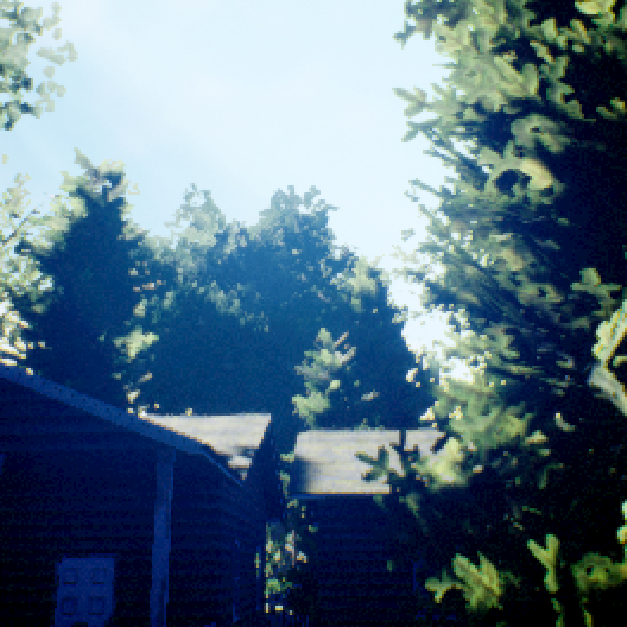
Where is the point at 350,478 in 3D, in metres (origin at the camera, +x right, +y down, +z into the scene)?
(0.80, 3.68, 18.39)

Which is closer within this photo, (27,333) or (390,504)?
(390,504)

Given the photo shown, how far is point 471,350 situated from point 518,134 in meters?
2.12

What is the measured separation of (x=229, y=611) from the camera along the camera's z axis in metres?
16.5

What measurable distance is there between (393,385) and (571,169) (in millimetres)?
50338

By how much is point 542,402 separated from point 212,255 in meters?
66.7

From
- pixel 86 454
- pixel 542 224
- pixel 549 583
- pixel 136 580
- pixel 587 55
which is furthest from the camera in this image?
pixel 136 580

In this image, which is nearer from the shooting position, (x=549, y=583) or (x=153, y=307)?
(x=549, y=583)

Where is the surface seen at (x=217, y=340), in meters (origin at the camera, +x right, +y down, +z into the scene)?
(-7.29, 1.83, 57.52)

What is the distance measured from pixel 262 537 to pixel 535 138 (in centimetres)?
1911

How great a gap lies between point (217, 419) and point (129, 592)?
616 cm

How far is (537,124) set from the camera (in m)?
7.24

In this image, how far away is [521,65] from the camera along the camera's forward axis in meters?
7.62

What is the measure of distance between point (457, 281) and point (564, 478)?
2.43m

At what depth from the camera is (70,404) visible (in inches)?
422

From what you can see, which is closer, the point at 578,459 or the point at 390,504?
the point at 578,459

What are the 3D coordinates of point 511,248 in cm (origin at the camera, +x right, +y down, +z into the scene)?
(209, -73, 820)

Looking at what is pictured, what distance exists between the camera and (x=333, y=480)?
18196 mm

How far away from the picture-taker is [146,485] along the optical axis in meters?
15.8

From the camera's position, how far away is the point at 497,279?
833 cm

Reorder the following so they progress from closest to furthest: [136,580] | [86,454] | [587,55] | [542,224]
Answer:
[587,55] < [542,224] < [86,454] < [136,580]

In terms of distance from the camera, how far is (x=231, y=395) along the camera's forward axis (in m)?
58.1

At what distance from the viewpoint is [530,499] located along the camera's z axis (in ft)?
26.1
